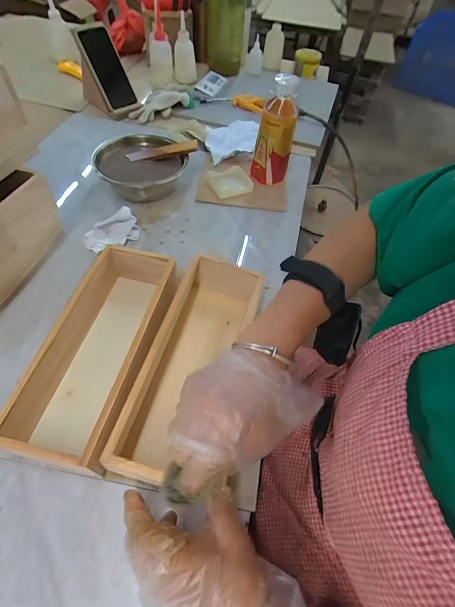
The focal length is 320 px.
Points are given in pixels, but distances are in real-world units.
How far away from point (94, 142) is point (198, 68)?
0.494m

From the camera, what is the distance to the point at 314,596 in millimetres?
315

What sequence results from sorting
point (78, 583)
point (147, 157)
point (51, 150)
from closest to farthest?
point (78, 583) → point (147, 157) → point (51, 150)

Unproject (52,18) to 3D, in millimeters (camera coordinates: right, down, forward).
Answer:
(-504, -820, 928)

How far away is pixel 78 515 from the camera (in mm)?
324

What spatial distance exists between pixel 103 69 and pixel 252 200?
57.2cm

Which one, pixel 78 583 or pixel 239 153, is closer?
pixel 78 583

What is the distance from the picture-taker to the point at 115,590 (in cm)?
29.3

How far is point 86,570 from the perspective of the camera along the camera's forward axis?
0.301 metres

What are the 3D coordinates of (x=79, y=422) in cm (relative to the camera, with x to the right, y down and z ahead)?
(-16.7, 13.5, 36.5)

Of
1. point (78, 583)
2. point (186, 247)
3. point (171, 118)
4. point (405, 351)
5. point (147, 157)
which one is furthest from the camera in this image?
point (171, 118)

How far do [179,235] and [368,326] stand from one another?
0.348 metres

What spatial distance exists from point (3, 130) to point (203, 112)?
648 mm

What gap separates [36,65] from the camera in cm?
86.0

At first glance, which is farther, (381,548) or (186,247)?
(186,247)

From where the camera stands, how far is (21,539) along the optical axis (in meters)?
0.312

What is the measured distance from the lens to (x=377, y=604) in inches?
8.01

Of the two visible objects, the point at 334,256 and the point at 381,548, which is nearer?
the point at 381,548

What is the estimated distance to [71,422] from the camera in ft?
1.184

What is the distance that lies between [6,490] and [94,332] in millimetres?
187

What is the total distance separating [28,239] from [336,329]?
43.2 cm

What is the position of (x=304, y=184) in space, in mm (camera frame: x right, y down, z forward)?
(167, -259, 700)

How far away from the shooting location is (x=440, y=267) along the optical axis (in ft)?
0.817
